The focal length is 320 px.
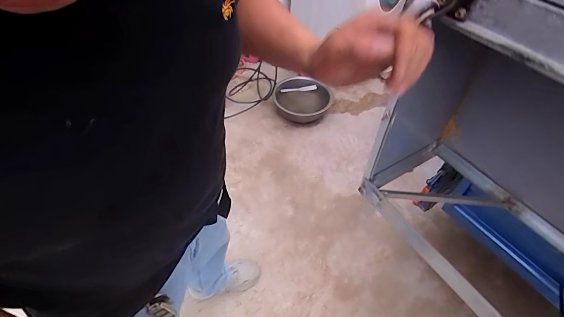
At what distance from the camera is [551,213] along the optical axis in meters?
0.70

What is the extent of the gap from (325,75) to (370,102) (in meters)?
1.64

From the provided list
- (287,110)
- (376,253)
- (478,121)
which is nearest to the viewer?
(478,121)

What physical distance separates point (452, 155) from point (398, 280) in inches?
25.74

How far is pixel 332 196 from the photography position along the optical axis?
5.043 feet

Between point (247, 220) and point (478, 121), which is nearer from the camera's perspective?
point (478, 121)

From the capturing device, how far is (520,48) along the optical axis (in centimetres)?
37.4

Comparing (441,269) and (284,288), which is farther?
(284,288)

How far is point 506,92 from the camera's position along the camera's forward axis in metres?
0.63

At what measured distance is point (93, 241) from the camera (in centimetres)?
38.0

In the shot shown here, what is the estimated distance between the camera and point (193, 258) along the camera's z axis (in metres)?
0.68

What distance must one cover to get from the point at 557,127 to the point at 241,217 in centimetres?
111.2

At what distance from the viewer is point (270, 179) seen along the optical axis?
61.75 inches

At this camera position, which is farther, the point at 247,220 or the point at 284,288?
the point at 247,220

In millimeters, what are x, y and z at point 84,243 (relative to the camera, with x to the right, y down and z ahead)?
(-229, 98, 374)

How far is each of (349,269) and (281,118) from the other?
0.89m

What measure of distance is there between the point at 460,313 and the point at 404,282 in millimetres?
226

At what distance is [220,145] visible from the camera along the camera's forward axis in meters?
0.43

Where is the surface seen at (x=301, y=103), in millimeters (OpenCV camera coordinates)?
(113, -310, 1834)

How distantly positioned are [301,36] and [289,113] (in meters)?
1.43

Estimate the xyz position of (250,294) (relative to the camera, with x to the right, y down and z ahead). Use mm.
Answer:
(-122, 521, 1232)

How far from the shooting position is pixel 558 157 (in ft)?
2.00

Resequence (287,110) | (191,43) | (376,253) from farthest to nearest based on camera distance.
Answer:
(287,110) > (376,253) > (191,43)
